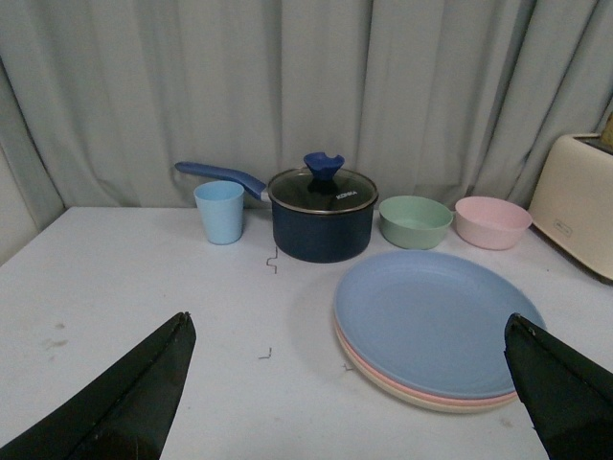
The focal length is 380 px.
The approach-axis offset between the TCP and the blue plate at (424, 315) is 27.2 cm.
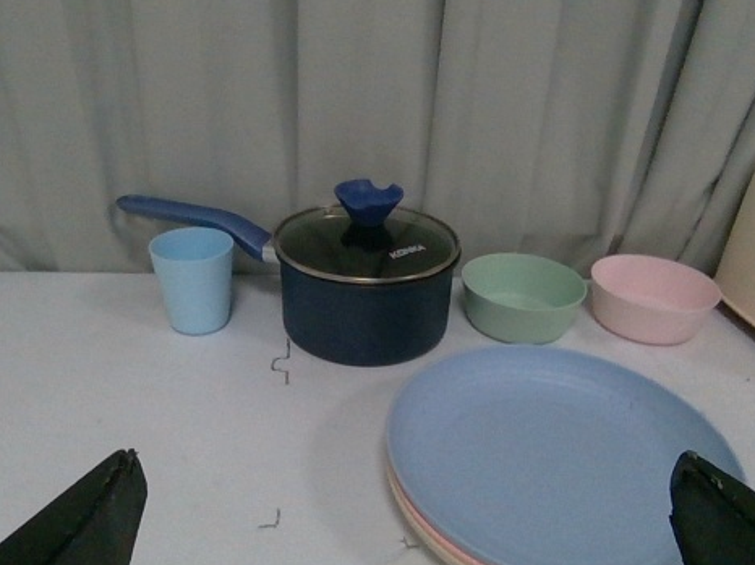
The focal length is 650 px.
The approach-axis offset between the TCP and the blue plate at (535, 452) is 27.5 cm.
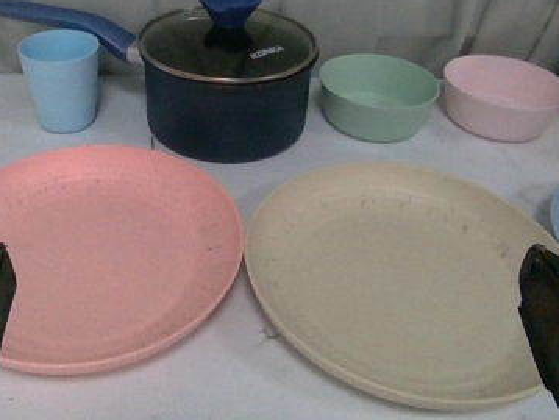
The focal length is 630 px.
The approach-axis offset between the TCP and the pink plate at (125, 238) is 29.1 cm.
